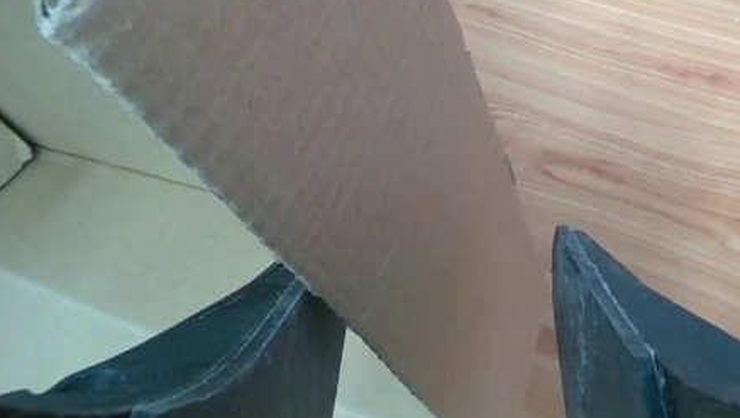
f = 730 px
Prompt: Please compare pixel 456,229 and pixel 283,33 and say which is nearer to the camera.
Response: pixel 283,33

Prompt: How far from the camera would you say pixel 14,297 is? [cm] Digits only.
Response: 33.4

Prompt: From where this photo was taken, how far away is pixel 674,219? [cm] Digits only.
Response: 37.8

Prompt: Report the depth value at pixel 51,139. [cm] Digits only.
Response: 33.9

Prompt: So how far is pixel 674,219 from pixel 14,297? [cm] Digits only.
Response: 32.2

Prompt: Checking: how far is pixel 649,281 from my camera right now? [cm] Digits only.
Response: 37.4

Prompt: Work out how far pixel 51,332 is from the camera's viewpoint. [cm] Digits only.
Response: 32.6

